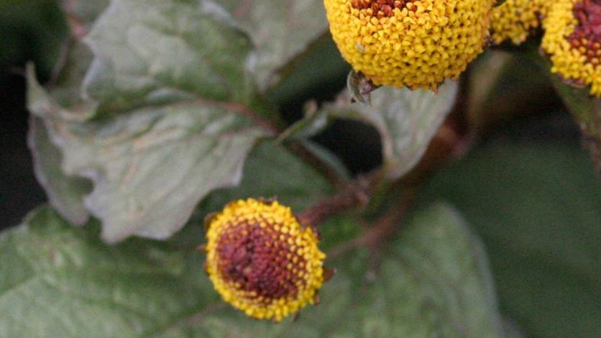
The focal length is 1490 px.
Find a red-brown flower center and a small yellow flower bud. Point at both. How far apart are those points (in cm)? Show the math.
Red-brown flower center: at (259, 261), depth ≈ 15.1 cm
Small yellow flower bud: at (263, 259), depth ≈ 15.1 cm
Offset across the image ≈ 0.0 cm
Depth offset = 15.1 − 15.1 = 0.0 cm
Distance = √(offset across the image² + depth offset²) = √(0.0² + 0.0²) = 0.0 cm
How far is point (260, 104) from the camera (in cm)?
17.6
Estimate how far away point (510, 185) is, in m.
0.249
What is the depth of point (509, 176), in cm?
25.0
